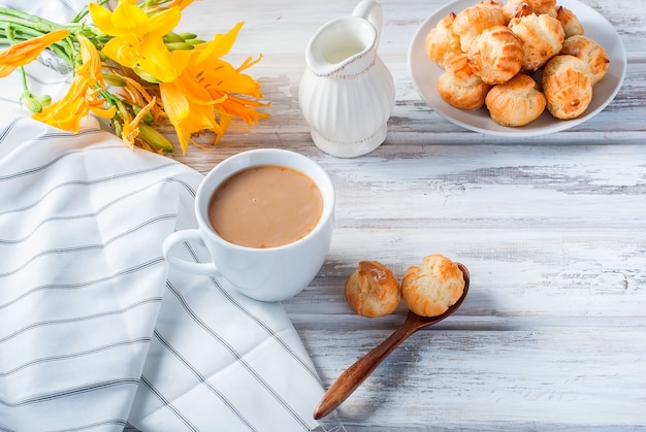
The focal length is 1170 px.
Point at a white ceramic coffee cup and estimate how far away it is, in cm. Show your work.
Pixel: (258, 262)
Endpoints: (184, 270), (334, 198)
Apparent size = √((334 - 184)² + (270 - 198)²) = 166 px
Physical size ≈ 10.7 cm
Depth = focal length × physical size / apparent size = 1170 × 10.7 / 166 = 75.4 cm
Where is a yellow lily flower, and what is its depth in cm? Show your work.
Pixel: (211, 92)
Endpoints: (178, 136), (241, 23)
Apparent size = √((241 - 178)² + (136 - 23)²) = 129 px
Physical size ≈ 9.5 cm
Depth = focal length × physical size / apparent size = 1170 × 9.5 / 129 = 86.2 cm
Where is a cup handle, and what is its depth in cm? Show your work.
Pixel: (183, 262)
Endpoints: (169, 235), (214, 273)
Apparent size = √((214 - 169)² + (273 - 235)²) = 59 px
Physical size ≈ 3.8 cm
Depth = focal length × physical size / apparent size = 1170 × 3.8 / 59 = 75.4 cm
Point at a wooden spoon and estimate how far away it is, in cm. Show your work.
Pixel: (380, 356)
Endpoints: (314, 413), (469, 277)
Apparent size = √((469 - 314)² + (413 - 277)²) = 206 px
Physical size ≈ 13.0 cm
Depth = focal length × physical size / apparent size = 1170 × 13.0 / 206 = 73.8 cm
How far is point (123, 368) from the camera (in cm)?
73.0
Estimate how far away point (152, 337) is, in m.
0.76
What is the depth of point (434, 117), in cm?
91.5
